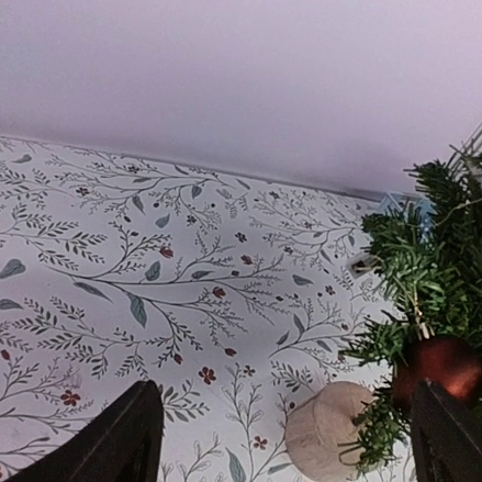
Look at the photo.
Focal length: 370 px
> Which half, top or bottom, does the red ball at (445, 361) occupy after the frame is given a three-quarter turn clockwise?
Top
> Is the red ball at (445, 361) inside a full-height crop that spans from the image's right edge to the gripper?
Yes
